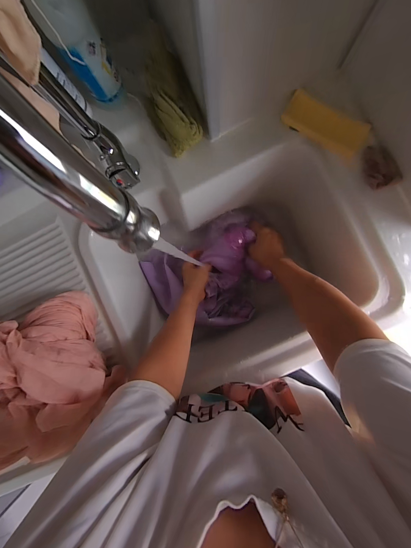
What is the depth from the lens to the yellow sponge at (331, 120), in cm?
37.8
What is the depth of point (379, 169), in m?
0.357
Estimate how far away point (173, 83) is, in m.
0.336
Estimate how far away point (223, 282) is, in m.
0.508
